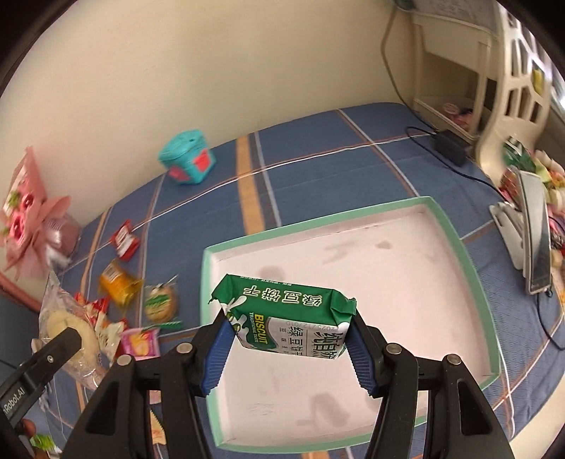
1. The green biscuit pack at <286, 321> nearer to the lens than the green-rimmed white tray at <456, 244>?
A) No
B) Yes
B
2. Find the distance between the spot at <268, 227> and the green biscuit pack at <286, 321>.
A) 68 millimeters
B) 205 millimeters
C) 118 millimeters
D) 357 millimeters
B
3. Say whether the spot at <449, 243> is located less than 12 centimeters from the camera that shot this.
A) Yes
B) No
B
